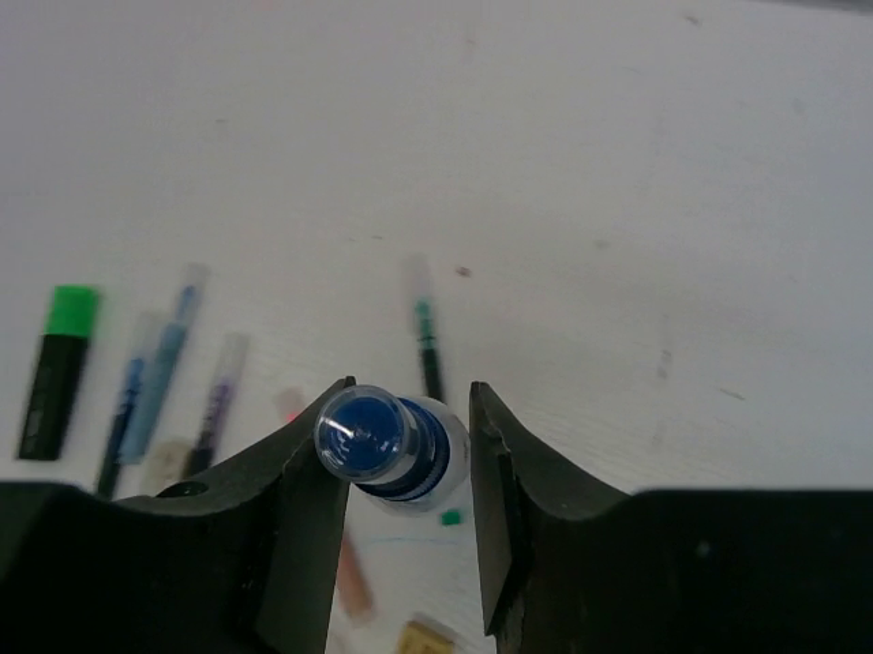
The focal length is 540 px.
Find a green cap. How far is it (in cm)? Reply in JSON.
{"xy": [74, 303], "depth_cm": 32.3}
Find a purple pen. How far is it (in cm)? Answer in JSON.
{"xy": [235, 348], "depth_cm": 30.7}
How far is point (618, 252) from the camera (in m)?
0.28
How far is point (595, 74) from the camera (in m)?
0.32
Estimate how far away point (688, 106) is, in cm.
29.9
